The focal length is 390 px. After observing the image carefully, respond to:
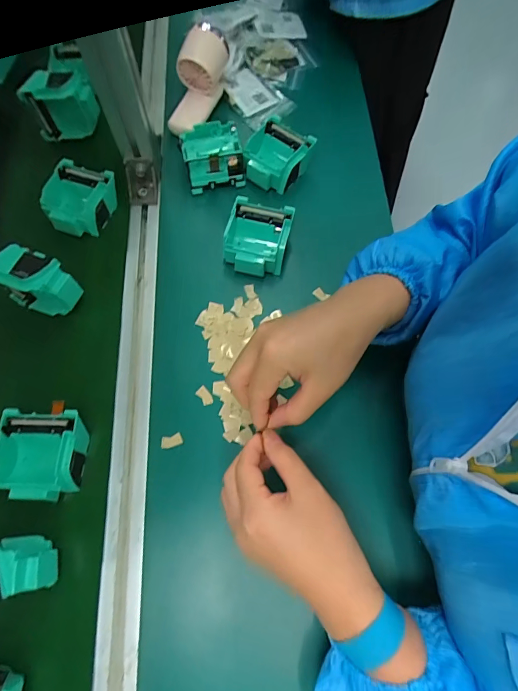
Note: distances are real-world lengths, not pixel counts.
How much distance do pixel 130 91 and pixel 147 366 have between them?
0.286m

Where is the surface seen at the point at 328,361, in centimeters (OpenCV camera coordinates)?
(5.2, 1.2, 29.6)

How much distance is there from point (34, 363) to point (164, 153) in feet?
1.027

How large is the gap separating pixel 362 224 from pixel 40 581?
57.6cm

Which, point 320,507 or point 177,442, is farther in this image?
point 177,442

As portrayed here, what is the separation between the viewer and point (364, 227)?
1.982ft

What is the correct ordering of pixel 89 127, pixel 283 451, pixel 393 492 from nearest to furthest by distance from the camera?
pixel 283 451, pixel 393 492, pixel 89 127

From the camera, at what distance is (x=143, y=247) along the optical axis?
18.96 inches

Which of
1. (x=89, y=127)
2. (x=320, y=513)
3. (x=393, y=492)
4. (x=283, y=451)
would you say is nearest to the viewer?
(x=320, y=513)

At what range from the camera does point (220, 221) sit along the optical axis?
485 mm

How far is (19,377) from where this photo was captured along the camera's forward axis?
1.380 feet

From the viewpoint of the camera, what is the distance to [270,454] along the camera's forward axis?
1.025 ft

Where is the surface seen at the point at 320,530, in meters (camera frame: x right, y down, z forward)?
(0.043, 0.129, 0.271)

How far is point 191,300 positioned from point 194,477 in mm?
198

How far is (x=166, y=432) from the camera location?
40.4cm

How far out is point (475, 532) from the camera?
23.7 centimetres

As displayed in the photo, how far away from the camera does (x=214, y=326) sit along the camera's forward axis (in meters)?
0.439

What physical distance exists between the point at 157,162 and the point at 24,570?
456 mm

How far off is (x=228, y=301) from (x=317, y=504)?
253mm

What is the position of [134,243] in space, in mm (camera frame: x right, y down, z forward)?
(-154, -126, 484)

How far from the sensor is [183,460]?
405 mm

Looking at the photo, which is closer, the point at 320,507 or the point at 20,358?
the point at 320,507

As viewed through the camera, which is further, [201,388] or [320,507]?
[201,388]
